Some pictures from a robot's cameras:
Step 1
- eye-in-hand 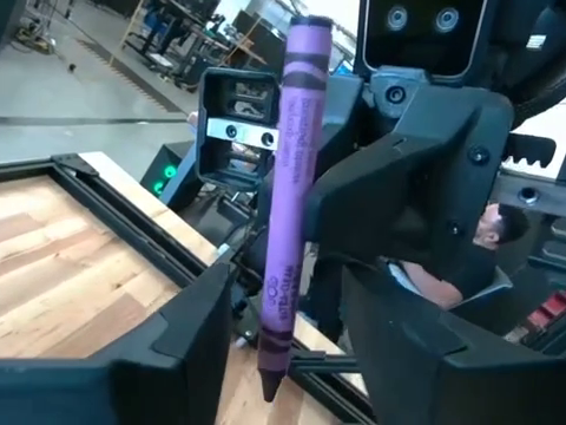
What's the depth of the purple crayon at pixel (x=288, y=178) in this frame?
0.084 metres.

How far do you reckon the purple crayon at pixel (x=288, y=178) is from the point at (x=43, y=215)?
0.561 metres.

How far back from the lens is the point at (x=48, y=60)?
3.445 metres.

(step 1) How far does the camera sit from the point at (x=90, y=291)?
0.472 metres.

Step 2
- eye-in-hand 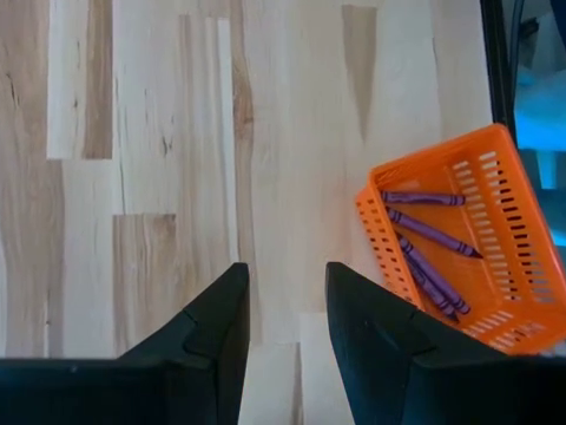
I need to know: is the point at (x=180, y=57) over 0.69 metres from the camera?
No.

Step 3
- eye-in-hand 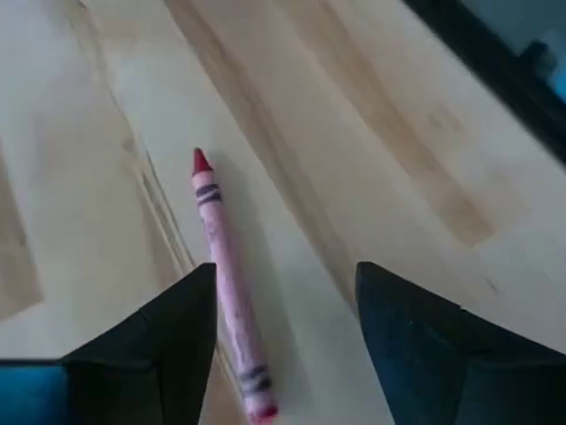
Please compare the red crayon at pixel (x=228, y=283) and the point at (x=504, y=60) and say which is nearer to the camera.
The red crayon at pixel (x=228, y=283).

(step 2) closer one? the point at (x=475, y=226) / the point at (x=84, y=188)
The point at (x=84, y=188).

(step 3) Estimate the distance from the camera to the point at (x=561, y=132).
0.150 metres.

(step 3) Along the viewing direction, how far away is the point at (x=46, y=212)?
0.136 metres.

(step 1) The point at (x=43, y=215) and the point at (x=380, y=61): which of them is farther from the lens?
The point at (x=43, y=215).

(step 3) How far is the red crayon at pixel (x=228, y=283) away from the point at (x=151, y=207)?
0.042 metres.

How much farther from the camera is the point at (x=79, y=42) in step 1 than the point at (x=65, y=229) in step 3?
4.333 metres.

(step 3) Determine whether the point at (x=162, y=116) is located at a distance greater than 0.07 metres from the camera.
Yes.

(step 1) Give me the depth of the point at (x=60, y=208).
0.558 metres.

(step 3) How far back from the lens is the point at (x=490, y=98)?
0.158 metres.

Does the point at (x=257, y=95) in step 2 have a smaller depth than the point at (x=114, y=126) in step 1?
Yes.

